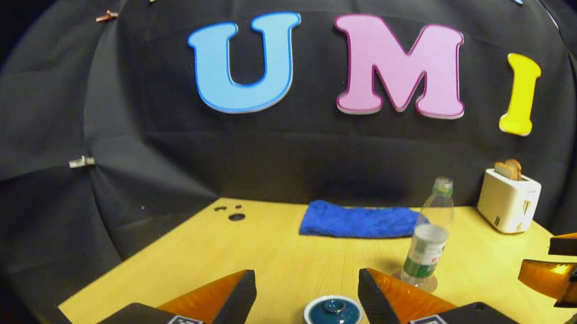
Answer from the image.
1. Say which is more distant from the camera: the bottle @ 427,244 or the folded blue towel @ 359,220. Reply in plain English.
That would be the folded blue towel.
2. Say which is more distant from the camera: the small blue teacup @ 332,315 or the point at 318,296. Reply in plain English.
That would be the point at 318,296.
3. Say which is more distant from the camera: the point at 322,25 or the point at 377,293. Reply in plain English.
That would be the point at 322,25.
4. Say which is more distant from the camera: the point at 336,162 or the point at 355,94. Reply in plain English.
That would be the point at 336,162.
5. Say which is more distant from the camera: the point at 307,257 or the point at 344,88. Reply in plain English.
That would be the point at 344,88.
6. how far away is the bottle @ 427,244 from the small blue teacup @ 332,315
Reply in plain English.
18.7 cm
